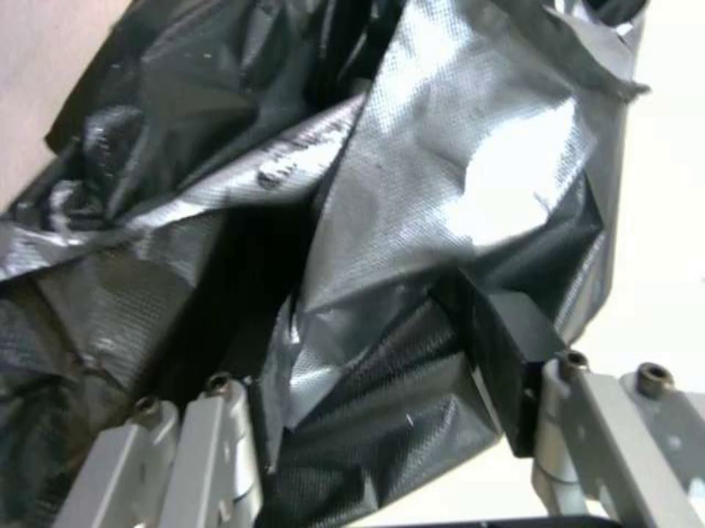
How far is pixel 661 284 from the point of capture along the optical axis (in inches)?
8.61

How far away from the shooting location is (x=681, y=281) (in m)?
0.215

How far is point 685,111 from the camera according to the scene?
208 mm

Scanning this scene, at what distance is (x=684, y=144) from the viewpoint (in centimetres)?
20.9

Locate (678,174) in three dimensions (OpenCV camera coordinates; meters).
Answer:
(0.195, -0.041, 0.212)

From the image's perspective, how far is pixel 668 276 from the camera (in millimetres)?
217

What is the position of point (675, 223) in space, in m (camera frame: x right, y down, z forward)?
(0.196, -0.019, 0.214)

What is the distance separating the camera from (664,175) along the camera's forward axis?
21.4 cm

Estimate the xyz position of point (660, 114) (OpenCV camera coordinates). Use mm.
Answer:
(185, -68, 212)

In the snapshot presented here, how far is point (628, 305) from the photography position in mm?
225

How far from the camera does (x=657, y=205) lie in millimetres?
216

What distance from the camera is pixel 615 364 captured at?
9.09 inches
